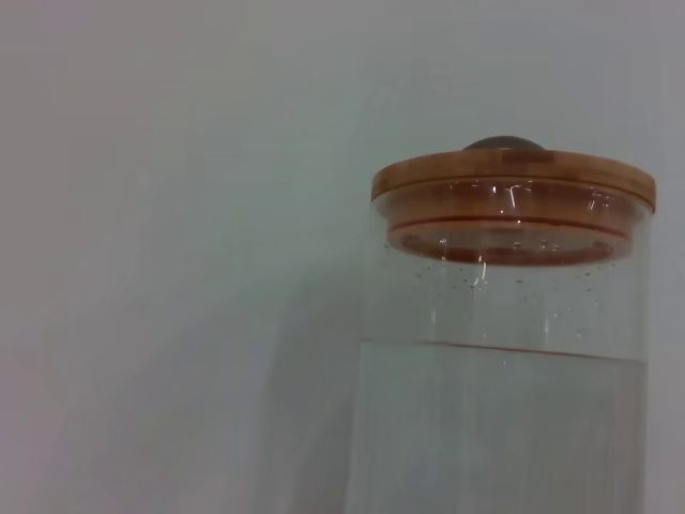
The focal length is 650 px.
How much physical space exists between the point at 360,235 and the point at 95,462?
8.87 inches

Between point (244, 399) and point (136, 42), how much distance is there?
0.26 meters

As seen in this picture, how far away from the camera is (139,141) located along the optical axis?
446 millimetres

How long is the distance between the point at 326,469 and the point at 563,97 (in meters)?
0.32

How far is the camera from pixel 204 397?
427 mm

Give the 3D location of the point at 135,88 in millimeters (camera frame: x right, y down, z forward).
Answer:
(-137, -118, 452)

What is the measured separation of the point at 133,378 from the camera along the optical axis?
424 mm

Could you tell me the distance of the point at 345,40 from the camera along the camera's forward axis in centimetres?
47.5

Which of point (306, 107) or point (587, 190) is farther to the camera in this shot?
point (306, 107)

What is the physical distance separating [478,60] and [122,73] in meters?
0.26

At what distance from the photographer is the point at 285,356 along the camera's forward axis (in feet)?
1.44

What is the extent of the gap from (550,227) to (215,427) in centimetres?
25.1

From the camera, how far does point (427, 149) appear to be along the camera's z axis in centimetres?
47.1

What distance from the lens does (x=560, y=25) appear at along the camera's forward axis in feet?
1.63

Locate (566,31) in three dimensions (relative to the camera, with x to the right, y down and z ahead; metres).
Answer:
(0.175, -0.172, 0.497)

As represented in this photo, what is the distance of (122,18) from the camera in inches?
18.04

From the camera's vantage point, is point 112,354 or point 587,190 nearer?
point 587,190

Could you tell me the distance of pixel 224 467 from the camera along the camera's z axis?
0.42m

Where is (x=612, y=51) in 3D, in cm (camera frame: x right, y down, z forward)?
(21.0, -15.7, 49.9)

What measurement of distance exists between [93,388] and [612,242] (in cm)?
31.9
